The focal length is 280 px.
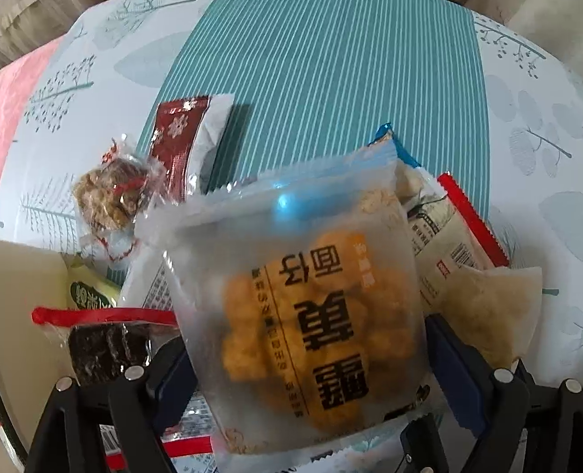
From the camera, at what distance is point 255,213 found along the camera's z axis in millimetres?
88

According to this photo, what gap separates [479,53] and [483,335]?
0.216 meters

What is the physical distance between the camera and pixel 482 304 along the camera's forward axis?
9.8 centimetres

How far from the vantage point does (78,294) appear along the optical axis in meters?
0.136

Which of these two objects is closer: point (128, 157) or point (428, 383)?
point (428, 383)

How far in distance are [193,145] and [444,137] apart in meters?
0.149

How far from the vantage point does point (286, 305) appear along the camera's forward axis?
0.082 m

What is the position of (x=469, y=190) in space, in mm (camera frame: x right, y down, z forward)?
(109, -29, 146)

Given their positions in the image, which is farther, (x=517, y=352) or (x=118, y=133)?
(x=118, y=133)

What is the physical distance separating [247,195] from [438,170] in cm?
12.0

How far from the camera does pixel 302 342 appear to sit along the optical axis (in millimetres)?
81

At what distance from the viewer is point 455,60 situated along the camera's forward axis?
6.10 inches

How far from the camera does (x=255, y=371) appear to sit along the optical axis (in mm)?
80

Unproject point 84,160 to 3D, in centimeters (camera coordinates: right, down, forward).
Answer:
(-15.9, -5.8, 16.5)

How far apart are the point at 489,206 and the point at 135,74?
273mm

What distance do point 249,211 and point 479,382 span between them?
8.9cm

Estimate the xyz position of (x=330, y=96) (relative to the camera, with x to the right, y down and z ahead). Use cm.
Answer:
(2.3, -8.6, 15.6)

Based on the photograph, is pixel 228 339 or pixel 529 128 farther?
pixel 529 128

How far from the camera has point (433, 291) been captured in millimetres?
127

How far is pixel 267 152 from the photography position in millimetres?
155

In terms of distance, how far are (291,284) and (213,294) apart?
25 millimetres
